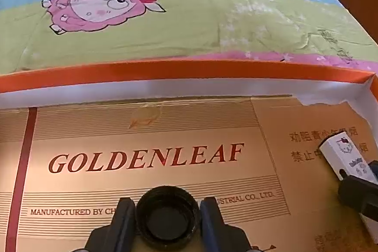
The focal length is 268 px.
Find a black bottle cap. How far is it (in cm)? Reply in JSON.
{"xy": [168, 219], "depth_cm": 11.7}
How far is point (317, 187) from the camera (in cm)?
14.0
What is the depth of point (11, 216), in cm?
11.8
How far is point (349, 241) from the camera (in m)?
0.12
